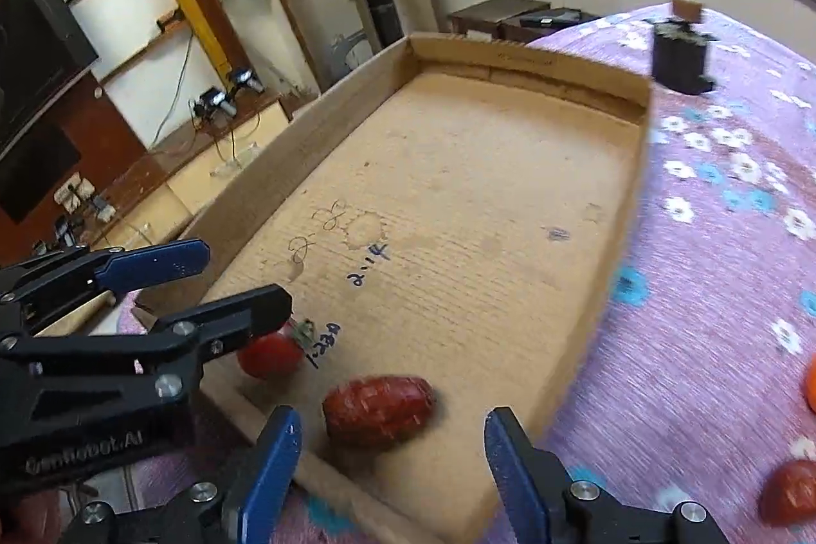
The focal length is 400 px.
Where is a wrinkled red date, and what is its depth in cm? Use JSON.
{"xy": [371, 413], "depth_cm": 14.4}
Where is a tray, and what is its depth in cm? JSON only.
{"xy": [445, 210], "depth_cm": 21.3}
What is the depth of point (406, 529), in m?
0.118
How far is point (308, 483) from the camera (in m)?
0.121
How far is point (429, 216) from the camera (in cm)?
21.3
